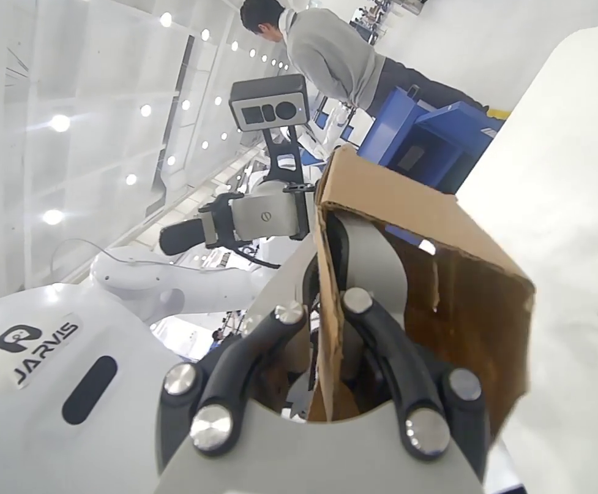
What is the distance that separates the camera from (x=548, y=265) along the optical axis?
0.400 m

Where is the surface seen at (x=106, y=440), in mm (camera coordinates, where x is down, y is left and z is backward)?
(169, 167, -257)

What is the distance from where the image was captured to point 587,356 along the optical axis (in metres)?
0.311

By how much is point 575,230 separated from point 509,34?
2629mm

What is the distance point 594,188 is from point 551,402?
0.971 feet

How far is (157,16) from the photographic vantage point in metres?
4.223

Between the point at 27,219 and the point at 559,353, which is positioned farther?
the point at 27,219

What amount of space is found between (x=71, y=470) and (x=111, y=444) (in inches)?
1.37

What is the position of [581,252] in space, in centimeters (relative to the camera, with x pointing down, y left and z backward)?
(0.8, -37.9, -36.0)

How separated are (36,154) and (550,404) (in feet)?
16.152

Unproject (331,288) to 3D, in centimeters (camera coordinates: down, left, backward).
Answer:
(1.3, -1.1, -9.3)

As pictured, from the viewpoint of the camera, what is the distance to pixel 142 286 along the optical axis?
48.2cm

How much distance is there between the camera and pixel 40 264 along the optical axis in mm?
4097

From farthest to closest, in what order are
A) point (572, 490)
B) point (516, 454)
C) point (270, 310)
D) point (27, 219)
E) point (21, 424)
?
point (27, 219), point (516, 454), point (572, 490), point (21, 424), point (270, 310)

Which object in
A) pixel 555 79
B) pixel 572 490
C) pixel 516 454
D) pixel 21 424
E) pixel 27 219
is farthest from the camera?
pixel 27 219

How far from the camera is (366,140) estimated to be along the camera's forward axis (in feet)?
4.551

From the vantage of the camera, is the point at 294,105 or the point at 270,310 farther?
the point at 294,105

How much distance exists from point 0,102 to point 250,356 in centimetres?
450.7

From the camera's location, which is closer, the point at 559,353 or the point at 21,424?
the point at 21,424

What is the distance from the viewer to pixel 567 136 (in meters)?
0.445

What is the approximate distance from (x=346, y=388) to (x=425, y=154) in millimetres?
1351

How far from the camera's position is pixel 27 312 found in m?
0.287

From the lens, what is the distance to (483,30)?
2.463 meters
